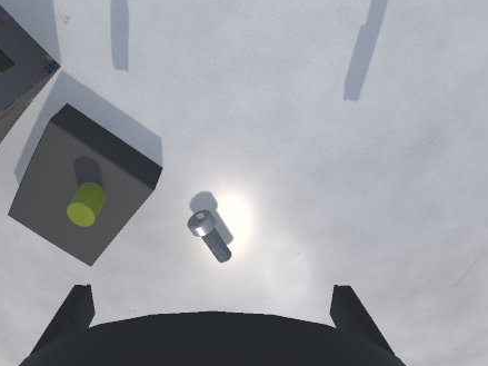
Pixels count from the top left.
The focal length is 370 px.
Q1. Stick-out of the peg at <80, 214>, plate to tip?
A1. 1.4 centimeters

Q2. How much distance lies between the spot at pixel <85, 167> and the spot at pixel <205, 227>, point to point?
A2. 5.8 centimeters

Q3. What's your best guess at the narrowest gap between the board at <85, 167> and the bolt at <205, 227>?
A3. 2.4 centimeters

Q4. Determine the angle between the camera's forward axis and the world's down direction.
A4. 34°

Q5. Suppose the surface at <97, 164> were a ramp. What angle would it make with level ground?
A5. 0°

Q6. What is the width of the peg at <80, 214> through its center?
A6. 1.2 centimeters

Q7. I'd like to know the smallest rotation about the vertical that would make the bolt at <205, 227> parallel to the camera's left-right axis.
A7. 65°

